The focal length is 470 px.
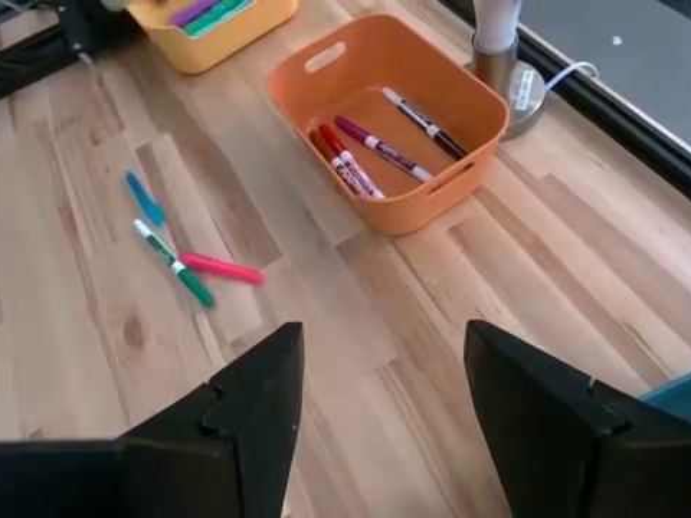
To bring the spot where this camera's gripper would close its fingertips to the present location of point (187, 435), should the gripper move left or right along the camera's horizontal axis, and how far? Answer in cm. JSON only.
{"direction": "left", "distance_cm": 3.1}

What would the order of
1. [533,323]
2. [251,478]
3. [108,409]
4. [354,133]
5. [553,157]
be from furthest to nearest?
1. [354,133]
2. [553,157]
3. [108,409]
4. [533,323]
5. [251,478]

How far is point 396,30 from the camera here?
0.449m

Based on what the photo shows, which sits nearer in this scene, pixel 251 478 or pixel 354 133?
pixel 251 478

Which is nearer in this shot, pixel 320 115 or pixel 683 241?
pixel 683 241

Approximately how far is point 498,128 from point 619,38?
64.27 inches

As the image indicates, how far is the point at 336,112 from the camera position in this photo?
50.1 centimetres

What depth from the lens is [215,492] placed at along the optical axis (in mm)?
54

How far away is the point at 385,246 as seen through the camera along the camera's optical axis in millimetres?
422

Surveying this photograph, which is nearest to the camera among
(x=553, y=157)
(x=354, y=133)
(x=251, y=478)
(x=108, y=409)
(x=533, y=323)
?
(x=251, y=478)

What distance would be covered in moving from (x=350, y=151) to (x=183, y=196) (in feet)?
0.598

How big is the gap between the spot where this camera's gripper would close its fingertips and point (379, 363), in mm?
273

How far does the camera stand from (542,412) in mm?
72

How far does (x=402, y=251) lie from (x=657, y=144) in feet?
0.794

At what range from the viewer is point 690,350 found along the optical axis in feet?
1.106

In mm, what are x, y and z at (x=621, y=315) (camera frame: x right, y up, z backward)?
(212, -44, -357)

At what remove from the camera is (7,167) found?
56.4 cm

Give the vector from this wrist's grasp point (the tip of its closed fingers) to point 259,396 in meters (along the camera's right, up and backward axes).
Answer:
(-0.024, -0.002, 0.039)

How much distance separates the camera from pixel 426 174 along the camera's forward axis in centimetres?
43.8

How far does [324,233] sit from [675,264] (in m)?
0.293

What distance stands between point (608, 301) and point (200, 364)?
13.24 inches

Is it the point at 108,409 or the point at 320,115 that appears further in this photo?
the point at 320,115

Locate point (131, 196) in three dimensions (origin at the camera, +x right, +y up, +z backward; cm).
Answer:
(-23.2, 6.8, -50.6)

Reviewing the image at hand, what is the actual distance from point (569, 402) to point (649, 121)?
45.0 cm

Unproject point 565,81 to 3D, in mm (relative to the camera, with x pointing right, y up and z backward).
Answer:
(215, 174, -454)

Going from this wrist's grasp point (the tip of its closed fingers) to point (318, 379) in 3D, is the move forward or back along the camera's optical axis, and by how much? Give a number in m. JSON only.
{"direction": "forward", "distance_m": 0.267}

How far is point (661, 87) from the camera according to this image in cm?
148.3
